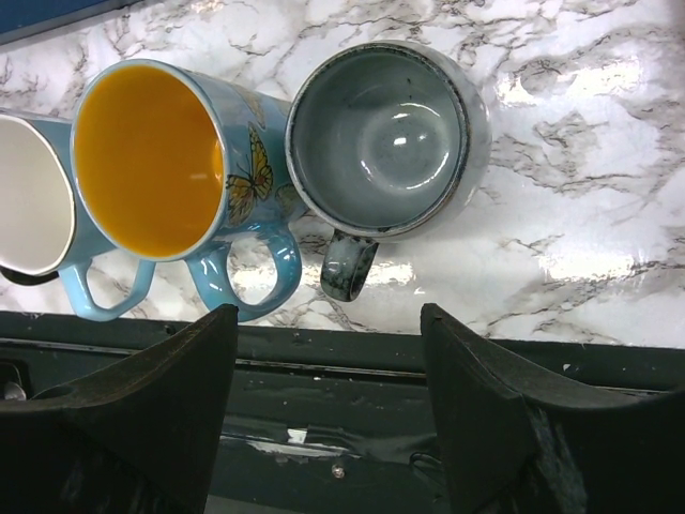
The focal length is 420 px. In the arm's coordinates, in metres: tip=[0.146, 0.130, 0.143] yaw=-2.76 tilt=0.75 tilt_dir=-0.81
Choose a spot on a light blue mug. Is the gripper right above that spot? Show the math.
Light blue mug: pixel (48, 235)
Spot straight below the gripper: (402, 252)
Offset right in the image ≈ -0.182 m
Offset up in the image ≈ 0.019 m
Image right, in the arm's axes = (cos(yaw), sin(yaw)) = (cos(-2.76), sin(-2.76)) = (-0.928, -0.372)
Image up, in the arm's axes = (-sin(yaw), cos(yaw)) = (0.372, -0.928)
Move = offset right × image right + offset up × image up = -0.182 × (-0.928, -0.372) + 0.019 × (0.372, -0.928) = (0.176, 0.050) m
New position = tip + move = (0.146, 0.130) + (0.176, 0.050) = (0.322, 0.180) m
Distance to move = √(0.176² + 0.050²) = 0.183 m
Lined up (within 0.02 m)? 0.183 ≥ 0.02, so no
